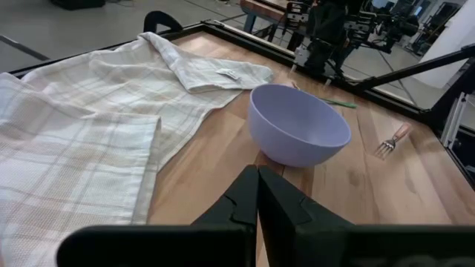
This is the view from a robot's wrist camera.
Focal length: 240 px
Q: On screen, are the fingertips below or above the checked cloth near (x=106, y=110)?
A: Below.
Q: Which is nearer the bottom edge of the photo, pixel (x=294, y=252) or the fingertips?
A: Pixel (x=294, y=252).
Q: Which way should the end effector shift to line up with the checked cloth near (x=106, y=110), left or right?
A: Left.
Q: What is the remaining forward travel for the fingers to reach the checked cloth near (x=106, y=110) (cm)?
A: Around 22 cm.
